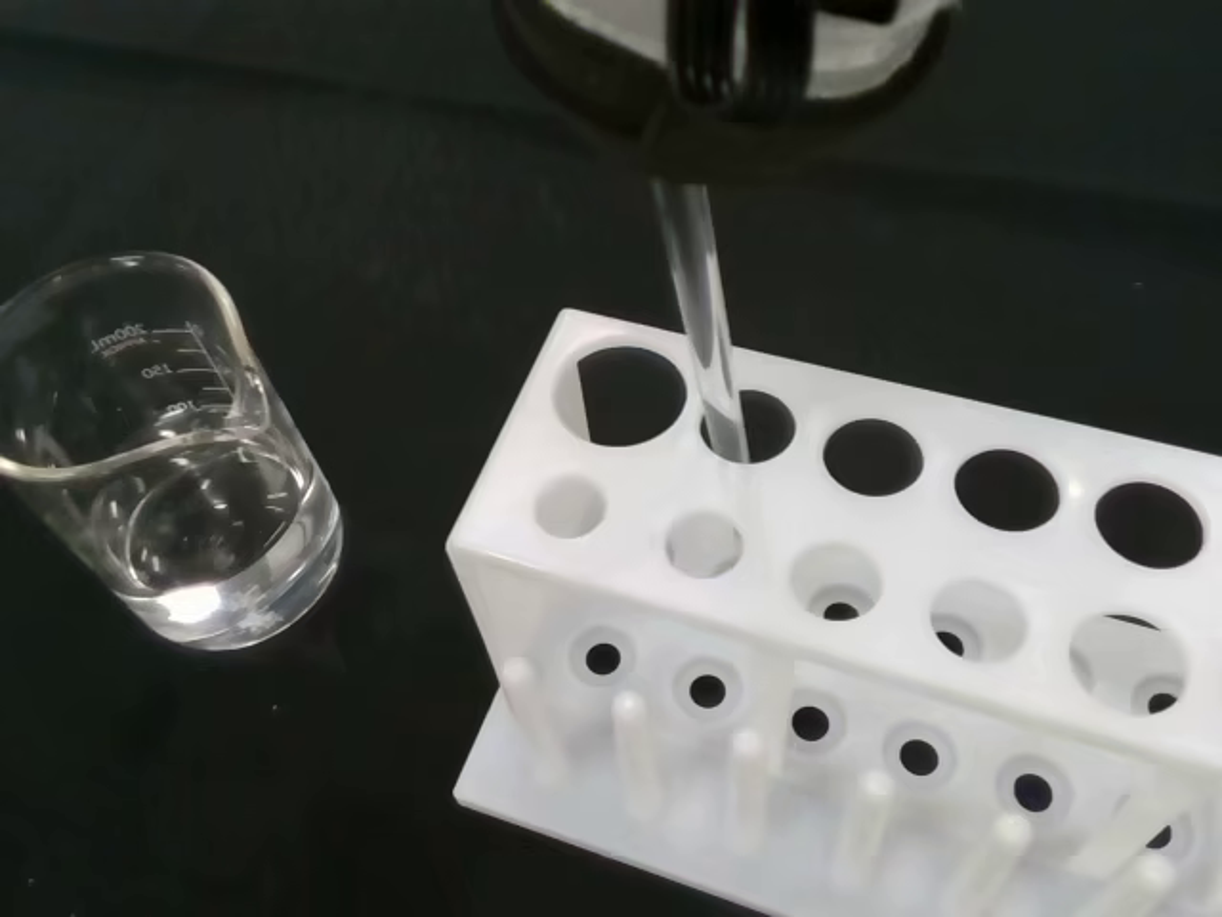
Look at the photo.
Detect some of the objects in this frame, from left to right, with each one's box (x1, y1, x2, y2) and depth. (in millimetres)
glass beaker: [0, 252, 342, 650], 333 mm
white test tube rack: [449, 311, 1222, 917], 231 mm

